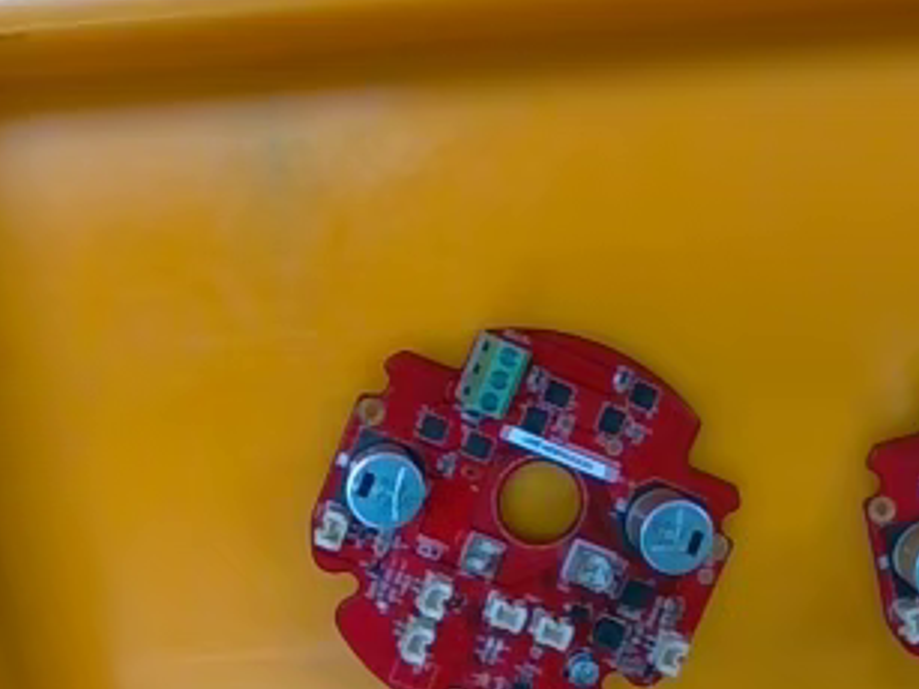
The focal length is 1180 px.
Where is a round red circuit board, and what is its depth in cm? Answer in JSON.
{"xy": [441, 597], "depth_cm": 26.4}
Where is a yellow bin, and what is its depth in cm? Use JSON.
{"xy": [142, 31], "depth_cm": 18.4}
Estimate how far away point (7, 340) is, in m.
0.256
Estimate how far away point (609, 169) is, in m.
0.247
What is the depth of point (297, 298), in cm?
25.4
